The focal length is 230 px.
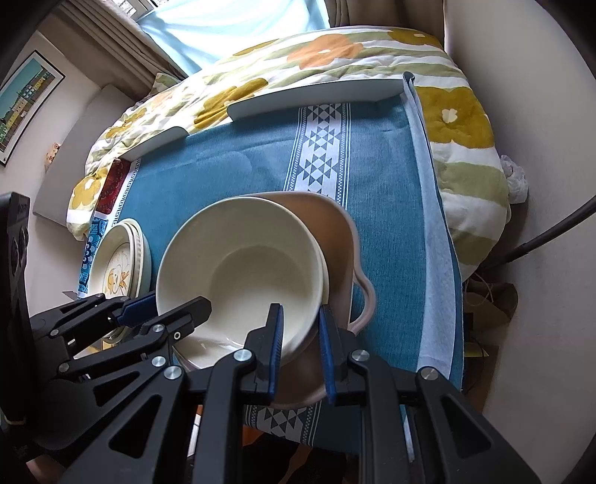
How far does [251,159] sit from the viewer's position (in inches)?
10.66

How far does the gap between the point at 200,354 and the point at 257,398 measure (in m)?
0.086

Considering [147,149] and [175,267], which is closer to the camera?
[175,267]

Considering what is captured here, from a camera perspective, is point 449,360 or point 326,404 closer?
point 449,360

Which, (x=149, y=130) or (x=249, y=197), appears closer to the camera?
(x=249, y=197)

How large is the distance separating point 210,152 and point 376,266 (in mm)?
285

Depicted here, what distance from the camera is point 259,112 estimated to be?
286mm

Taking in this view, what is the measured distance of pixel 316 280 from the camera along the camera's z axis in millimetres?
126

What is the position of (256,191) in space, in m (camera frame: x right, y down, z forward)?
(-0.049, -0.072, 0.254)

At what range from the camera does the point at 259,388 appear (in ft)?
0.209

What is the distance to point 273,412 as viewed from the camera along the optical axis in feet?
0.553

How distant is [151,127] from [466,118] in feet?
4.044

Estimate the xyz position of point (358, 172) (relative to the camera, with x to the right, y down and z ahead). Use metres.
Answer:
(0.059, -0.081, 0.214)

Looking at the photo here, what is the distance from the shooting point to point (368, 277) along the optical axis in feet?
0.593

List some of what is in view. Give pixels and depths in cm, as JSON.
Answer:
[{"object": "tan bowl", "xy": [335, 231], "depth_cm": 14.1}, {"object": "cream bowl", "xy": [242, 268], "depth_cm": 17.2}]

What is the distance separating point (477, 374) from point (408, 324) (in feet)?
2.258

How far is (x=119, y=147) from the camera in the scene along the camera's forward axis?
0.832 metres

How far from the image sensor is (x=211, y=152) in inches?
11.98
